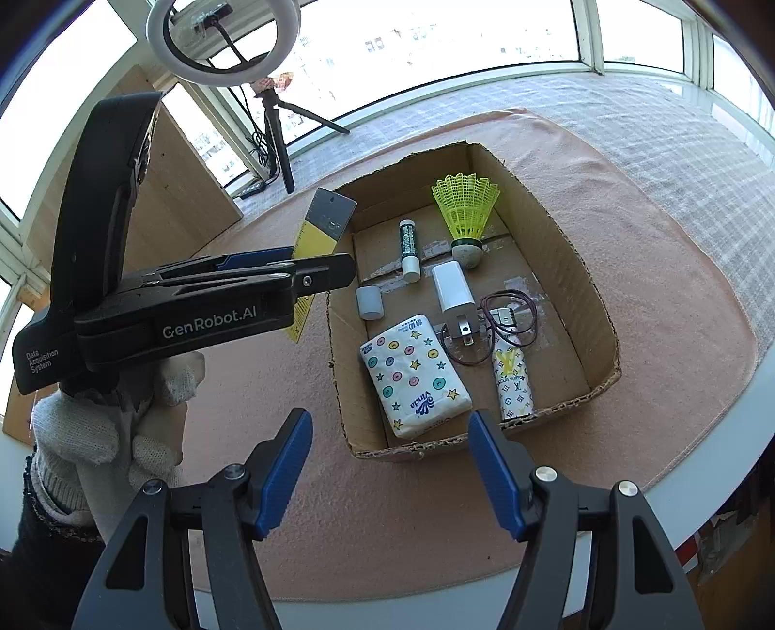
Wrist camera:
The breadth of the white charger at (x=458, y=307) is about 2.3 centimetres.
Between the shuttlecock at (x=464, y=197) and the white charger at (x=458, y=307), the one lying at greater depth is the shuttlecock.
